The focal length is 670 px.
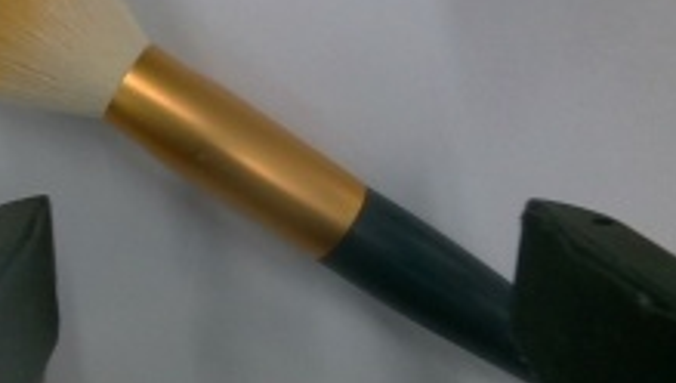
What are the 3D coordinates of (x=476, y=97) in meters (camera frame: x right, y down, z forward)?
(0.026, -0.018, 0.137)

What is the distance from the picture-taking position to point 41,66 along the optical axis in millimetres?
101

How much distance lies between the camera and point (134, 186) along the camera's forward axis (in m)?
0.126

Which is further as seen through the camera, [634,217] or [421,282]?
[634,217]

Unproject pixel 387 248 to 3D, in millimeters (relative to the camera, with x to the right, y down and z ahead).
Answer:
(8, 10, 120)

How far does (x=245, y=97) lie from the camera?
0.422 feet

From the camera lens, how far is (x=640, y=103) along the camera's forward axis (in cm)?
14.3

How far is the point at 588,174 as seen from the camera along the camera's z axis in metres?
0.142

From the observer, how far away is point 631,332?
3.01 inches

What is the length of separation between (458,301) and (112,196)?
0.067 metres

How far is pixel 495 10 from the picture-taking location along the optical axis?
0.136 m

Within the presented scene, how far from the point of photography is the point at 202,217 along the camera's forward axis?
0.129 meters

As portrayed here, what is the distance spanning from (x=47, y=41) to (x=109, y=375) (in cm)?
6.7

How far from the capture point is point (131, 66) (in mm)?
105

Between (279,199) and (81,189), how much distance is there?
0.133 ft

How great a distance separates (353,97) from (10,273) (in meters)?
0.077

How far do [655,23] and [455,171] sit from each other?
4.8 centimetres

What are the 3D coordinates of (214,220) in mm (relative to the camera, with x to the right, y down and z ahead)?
(-24, 6, 129)
